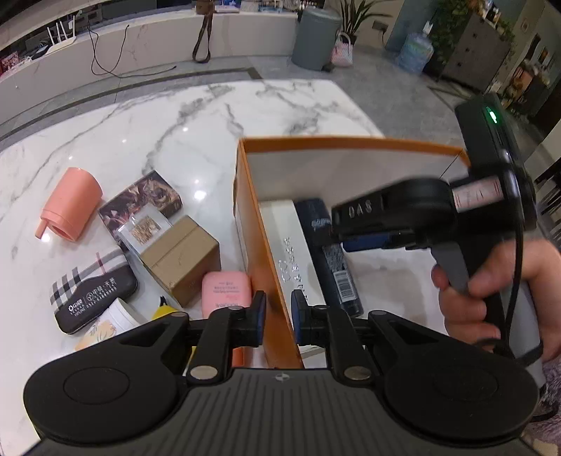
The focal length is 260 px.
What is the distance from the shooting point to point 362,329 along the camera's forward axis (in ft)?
0.310

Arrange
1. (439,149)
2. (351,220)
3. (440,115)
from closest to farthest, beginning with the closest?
(351,220), (439,149), (440,115)

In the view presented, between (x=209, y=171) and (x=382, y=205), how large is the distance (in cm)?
25.0

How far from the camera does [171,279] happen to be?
19.3cm

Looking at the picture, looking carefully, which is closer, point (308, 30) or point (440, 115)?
point (308, 30)

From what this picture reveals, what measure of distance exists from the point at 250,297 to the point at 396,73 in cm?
232.9

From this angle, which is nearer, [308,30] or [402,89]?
[308,30]

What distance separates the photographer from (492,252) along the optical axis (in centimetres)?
11.6

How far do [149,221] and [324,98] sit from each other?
1.394 feet

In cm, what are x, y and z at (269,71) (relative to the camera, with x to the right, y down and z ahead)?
(-7.3, -95.1, 132.5)

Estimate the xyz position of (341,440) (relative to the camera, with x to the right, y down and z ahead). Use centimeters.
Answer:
(1.2, 4.0, 3.8)

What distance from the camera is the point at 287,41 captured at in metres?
1.384

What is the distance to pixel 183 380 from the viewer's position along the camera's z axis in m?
0.055

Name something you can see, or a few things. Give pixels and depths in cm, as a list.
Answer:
- white marble bench (175, 129): 36.1 cm
- flat white box (288, 241): 25.7 cm
- brown carton (182, 259): 20.3 cm

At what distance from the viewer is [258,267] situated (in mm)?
184

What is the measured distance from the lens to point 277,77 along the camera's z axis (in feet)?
4.251

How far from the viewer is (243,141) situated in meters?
0.199

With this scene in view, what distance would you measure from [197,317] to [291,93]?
0.440 m
